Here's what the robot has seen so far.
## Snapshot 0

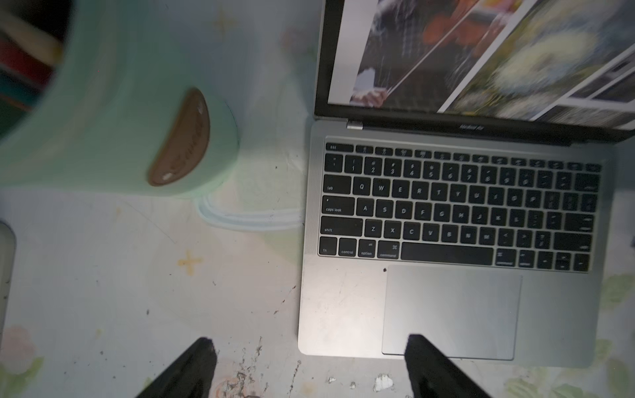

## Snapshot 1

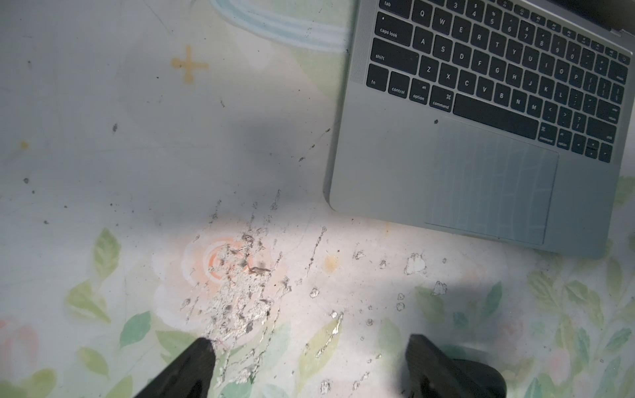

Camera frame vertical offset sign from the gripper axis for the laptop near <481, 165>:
Up.
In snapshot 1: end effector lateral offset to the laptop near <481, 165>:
Right: 15.3 cm.
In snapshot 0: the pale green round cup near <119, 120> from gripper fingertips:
11.1 cm.
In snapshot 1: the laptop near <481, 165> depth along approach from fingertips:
13.3 cm.
